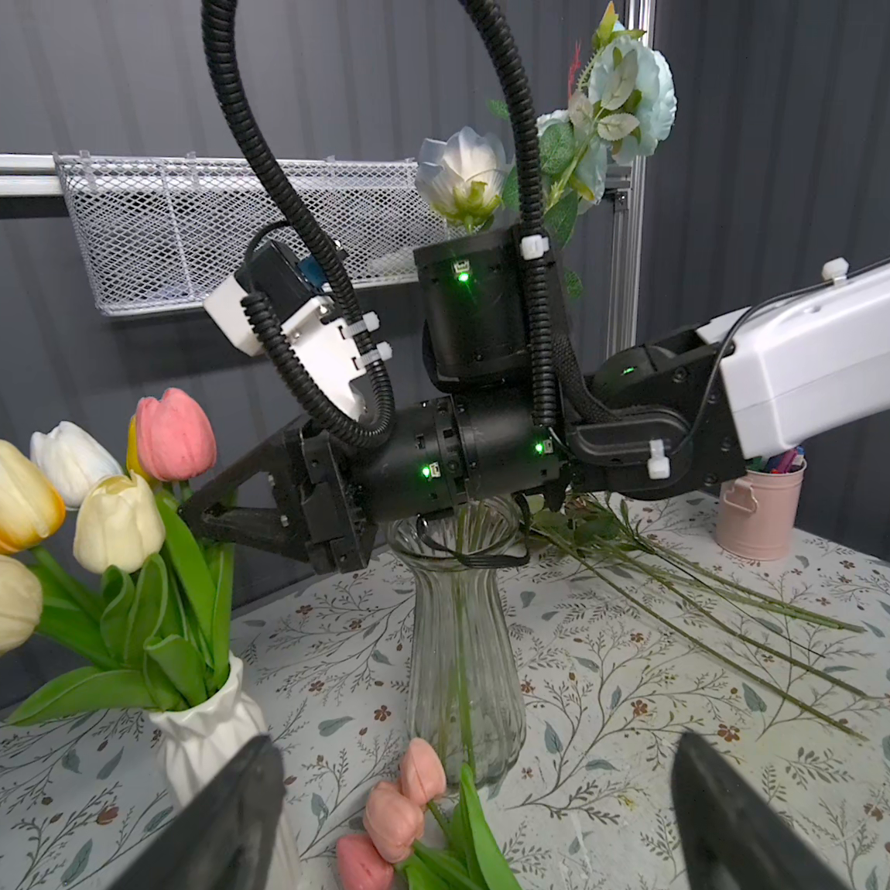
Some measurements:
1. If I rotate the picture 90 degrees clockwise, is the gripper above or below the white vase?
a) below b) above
a) below
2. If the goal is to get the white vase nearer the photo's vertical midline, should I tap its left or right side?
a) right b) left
b) left
